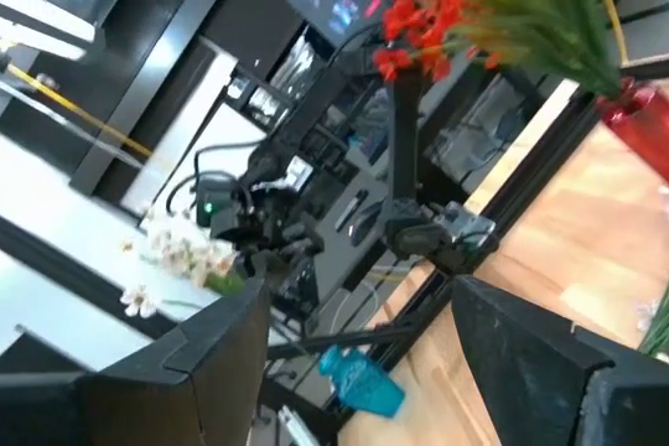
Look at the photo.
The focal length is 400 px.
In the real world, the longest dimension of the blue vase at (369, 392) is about 139 millimeters.
